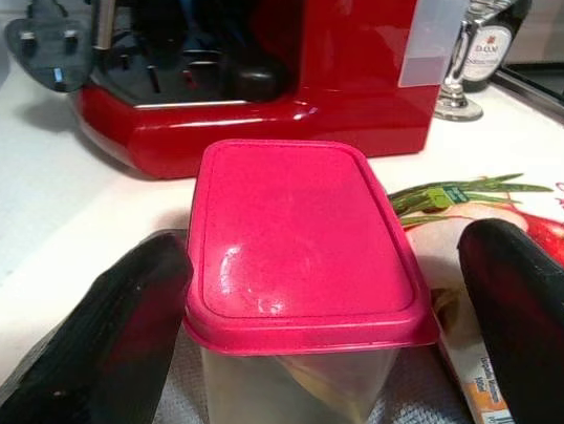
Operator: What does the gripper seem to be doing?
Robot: It seems to be about to grasp, or letting go of, a lidded plastic container on the counter.
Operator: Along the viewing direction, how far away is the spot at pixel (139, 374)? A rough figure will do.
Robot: 0.07 m.
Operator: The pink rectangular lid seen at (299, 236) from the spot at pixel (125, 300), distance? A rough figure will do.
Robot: 0.05 m.
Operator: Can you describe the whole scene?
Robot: A clear plastic container with a bright pink lid sits on a grey textured surface, with a dark gripper finger on either side. Behind it are a shiny red appliance on a white counter, a stemmed glass and a dark bottle with a pale label. To the right, there is printed packaging and a picture of green stalks and something red.
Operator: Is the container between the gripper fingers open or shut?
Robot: It is shut, with its lid on.
